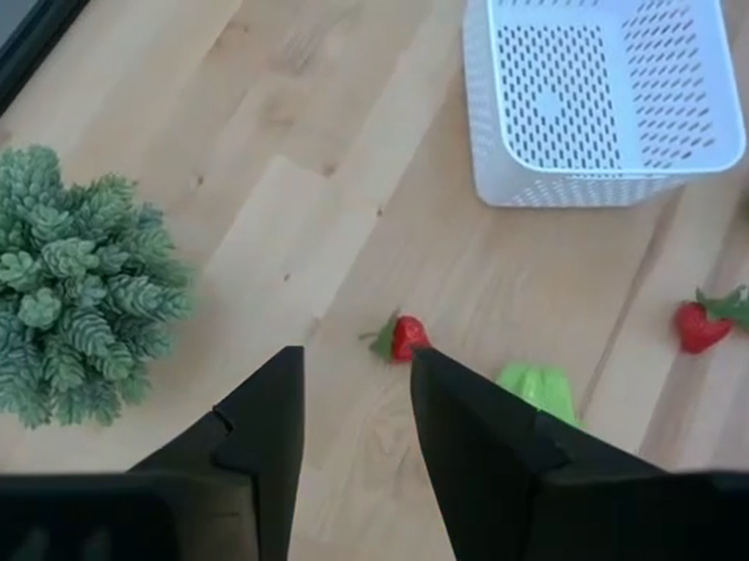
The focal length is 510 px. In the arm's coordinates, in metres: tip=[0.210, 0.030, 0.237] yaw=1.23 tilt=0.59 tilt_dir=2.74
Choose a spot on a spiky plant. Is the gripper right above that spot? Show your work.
Spiky plant: at (53, 296)
Going straight down, the gripper lands at: (318, 400)
Offset right in the image ~ -0.128 m
Offset up in the image ~ 0.044 m
Image right, in the arm's axes = (cos(yaw), sin(yaw)) = (cos(1.23), sin(1.23)) = (0.334, 0.942)
Image up, in the arm's axes = (-sin(yaw), cos(yaw)) = (-0.942, 0.334)
Move = offset right * image right + offset up * image up = -0.128 * (0.334, 0.942) + 0.044 * (-0.942, 0.334) = (-0.084, -0.106) m
Goal = tip + move = (0.210, 0.030) + (-0.084, -0.106) = (0.126, -0.076) m
Length of the move = sqrt((-0.084)**2 + (-0.106)**2) = 0.135 m
Lined up (within 0.02 m)? 0.135 >= 0.02, so no
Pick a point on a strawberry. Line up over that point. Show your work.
Strawberry: at (400, 337)
Going straight down, the gripper lands at: (318, 400)
Offset right in the image ~ 0.054 m
Offset up in the image ~ 0.040 m
Image right, in the arm's axes = (cos(yaw), sin(yaw)) = (cos(1.23), sin(1.23)) = (0.334, 0.942)
Image up, in the arm's axes = (-sin(yaw), cos(yaw)) = (-0.942, 0.334)
Move = offset right * image right + offset up * image up = 0.054 * (0.334, 0.942) + 0.040 * (-0.942, 0.334) = (-0.020, 0.064) m
Goal = tip + move = (0.210, 0.030) + (-0.020, 0.064) = (0.190, 0.094) m
Length of the move = sqrt((-0.020)**2 + 0.064**2) = 0.067 m
Lined up to begin with (within 0.02 m)? 0.067 >= 0.02, so no
